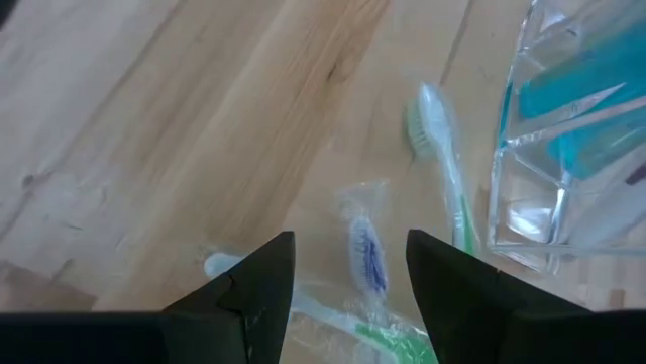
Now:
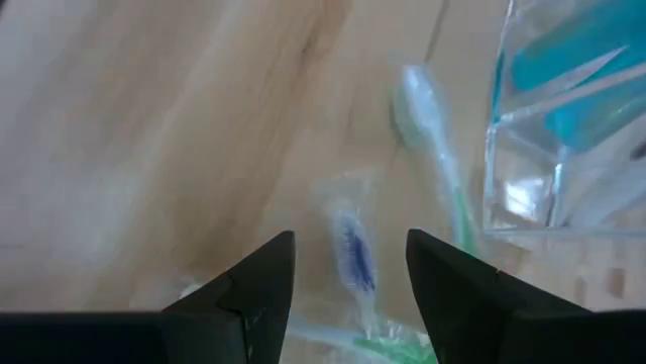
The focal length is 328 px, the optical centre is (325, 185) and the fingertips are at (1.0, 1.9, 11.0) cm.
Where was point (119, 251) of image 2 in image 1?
[159, 235]
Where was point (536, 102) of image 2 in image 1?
[541, 129]
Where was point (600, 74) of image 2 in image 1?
[600, 106]
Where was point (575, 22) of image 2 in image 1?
[580, 59]
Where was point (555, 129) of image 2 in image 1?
[559, 156]
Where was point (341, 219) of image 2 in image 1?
[357, 222]
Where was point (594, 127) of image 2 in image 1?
[594, 156]
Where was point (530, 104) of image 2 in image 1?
[535, 131]
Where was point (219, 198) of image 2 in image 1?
[249, 197]
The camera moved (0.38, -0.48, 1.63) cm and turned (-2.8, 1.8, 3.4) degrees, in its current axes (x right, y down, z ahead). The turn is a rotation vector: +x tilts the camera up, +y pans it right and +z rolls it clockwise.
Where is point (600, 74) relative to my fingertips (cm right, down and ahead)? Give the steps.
In image 1: (600, 106)
Lens distortion: small
With the camera's turn undone = (600, 106) rotated by (2.8, -1.8, -3.4) degrees = (581, 75)
Parallax in x = 581 - 600 = -19 px
Pixels from centre = 581 - 325 = 256 px
Depth = (focal length * move right - pixels from centre * move ahead) / parallax = (328 * 0.38 - 256 * 1.63) / (-19) = (124.64 - 417.28) / (-19) = -292.64 / (-19) = 15.4 cm
Right of the camera ~ 13.1 cm
Down from the camera ~ -5.3 cm
From the fingertips = (right, down, depth) - fingertips = (13.1, -5.3, 15.4) - (1.0, 1.9, 11.0) = (12.1, -7.2, 4.4) cm
Between the fingers? no
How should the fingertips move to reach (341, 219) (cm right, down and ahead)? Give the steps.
In image 1: (357, 222)
Lens distortion: small
With the camera's turn undone = (357, 222) rotated by (2.8, -1.8, -3.4) degrees = (348, 204)
Parallax in y = 204 - 219 = -15 px
Pixels from centre = 204 - 185 = 19 px
Depth = (focal length * move down - pixels from centre * move ahead) / parallax = (328 * (-0.48) - 19 * 1.63) / (-15) = (-157.44 - 30.97) / (-15) = -188.41 / (-15) = 12.6 cm
Right of the camera = (x - centre x) * depth / focal length = (341 - 325) * 12.6 / 328 = 0.6 cm
Down from the camera = (y - centre y) * depth / focal length = (219 - 185) * 12.6 / 328 = 1.3 cm
From the fingertips = (right, down, depth) - fingertips = (0.6, 1.3, 12.6) - (1.0, 1.9, 11.0) = (-0.4, -0.6, 1.6) cm
Between the fingers? no
